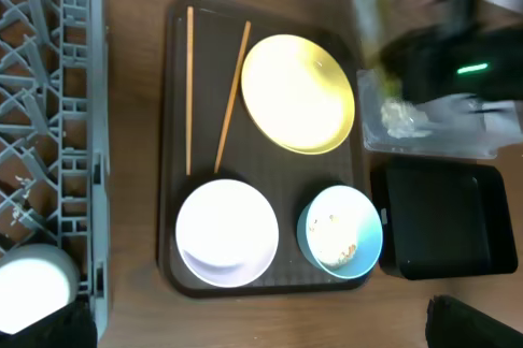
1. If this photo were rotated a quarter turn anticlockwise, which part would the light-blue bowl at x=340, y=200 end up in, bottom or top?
Top
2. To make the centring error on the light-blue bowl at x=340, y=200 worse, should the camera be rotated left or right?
Left
